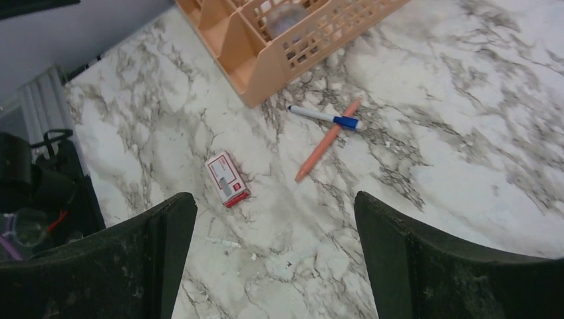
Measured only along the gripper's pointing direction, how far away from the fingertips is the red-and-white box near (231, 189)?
Around 5 inches.
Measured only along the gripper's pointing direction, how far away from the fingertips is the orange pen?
Around 7 inches.
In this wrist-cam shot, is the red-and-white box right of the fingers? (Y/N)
N.
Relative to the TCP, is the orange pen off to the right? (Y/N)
Y.
